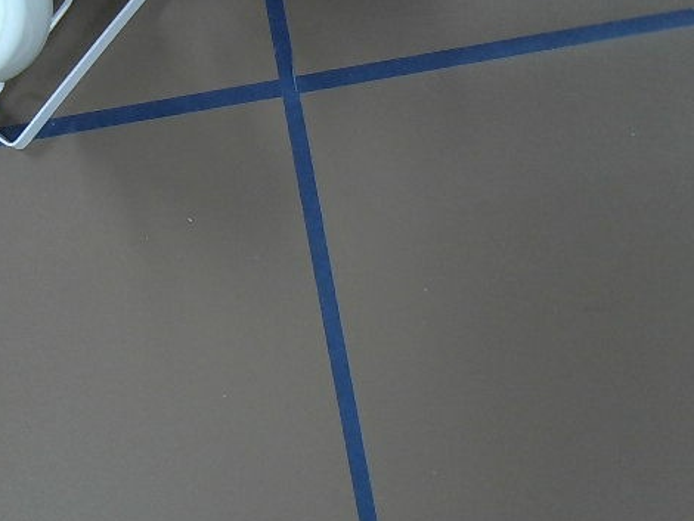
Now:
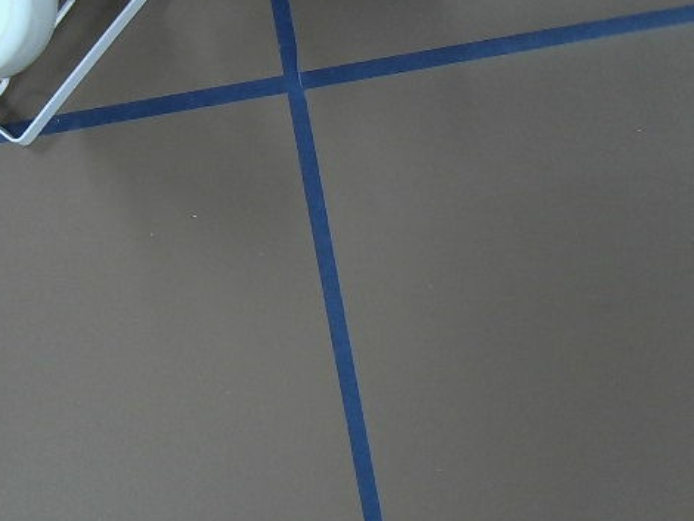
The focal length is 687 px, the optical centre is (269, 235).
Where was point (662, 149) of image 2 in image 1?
[656, 153]
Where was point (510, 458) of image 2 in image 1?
[505, 460]
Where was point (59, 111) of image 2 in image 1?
[55, 115]
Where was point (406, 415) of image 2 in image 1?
[402, 418]
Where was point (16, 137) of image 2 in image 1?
[11, 141]
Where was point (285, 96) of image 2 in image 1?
[281, 100]
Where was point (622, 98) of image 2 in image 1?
[616, 101]
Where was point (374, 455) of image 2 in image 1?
[369, 458]
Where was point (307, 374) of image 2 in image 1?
[303, 377]
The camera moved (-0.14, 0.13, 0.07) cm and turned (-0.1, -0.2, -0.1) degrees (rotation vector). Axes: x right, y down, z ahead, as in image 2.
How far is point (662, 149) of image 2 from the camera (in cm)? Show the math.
Same point in image 1: (656, 153)
Lens distortion: small
Without the rotation = (656, 153) rotated by (0.1, 0.2, 0.1) degrees = (659, 152)
Shift in x = 659 − 662 = -3 px, too small to triangulate
Estimated depth ≈ 38.4 cm
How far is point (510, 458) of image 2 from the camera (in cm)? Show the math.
Same point in image 1: (505, 460)
Lens distortion: small
Without the rotation = (505, 460) rotated by (0.1, 0.2, 0.1) degrees = (507, 459)
Shift in x = 507 − 510 = -3 px, too small to triangulate
Estimated depth ≈ 38.4 cm
